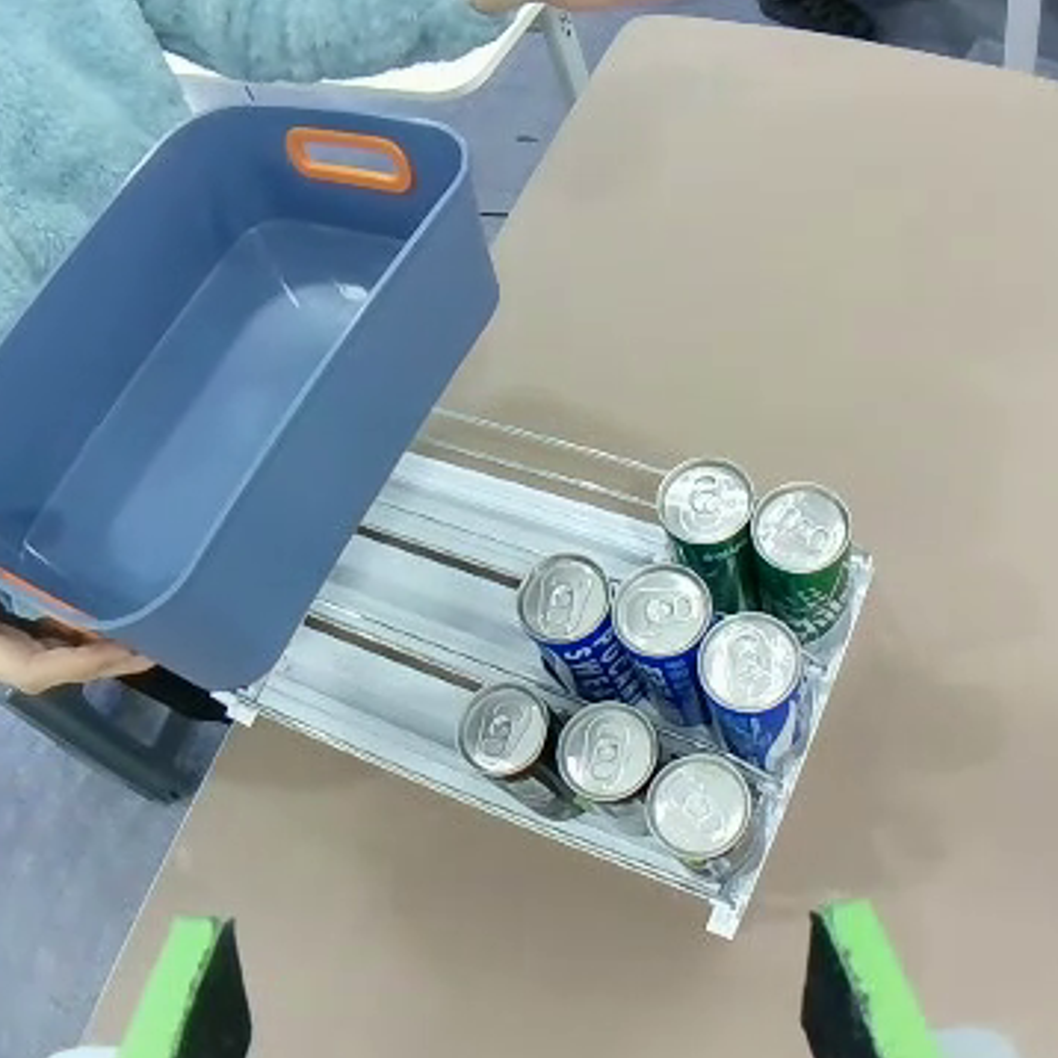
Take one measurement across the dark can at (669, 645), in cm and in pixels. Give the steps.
Physical size ≈ 3.7 cm
Edges: (625, 645), (698, 645)
Apparent size = 698 - 625 = 73 px
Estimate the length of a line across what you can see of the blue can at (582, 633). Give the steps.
Physical size ≈ 3.8 cm
Edges: (541, 646), (612, 624)
Apparent size = √((612 - 541)² + (646 - 624)²) = 74 px
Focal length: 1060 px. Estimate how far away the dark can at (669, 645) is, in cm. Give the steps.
Distance from the camera = focal length × physical size / apparent size = 1060 × 3.7 / 73 = 53.7 cm
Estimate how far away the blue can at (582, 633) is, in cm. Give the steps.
Distance from the camera = focal length × physical size / apparent size = 1060 × 3.8 / 74 = 54.4 cm
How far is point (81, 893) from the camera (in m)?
1.712
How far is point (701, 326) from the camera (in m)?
0.765
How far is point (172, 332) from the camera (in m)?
0.593
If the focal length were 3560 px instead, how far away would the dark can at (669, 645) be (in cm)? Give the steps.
Distance from the camera = focal length × physical size / apparent size = 3560 × 3.7 / 73 = 180.4 cm
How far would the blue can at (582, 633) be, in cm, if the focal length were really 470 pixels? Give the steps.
Distance from the camera = focal length × physical size / apparent size = 470 × 3.8 / 74 = 24.1 cm
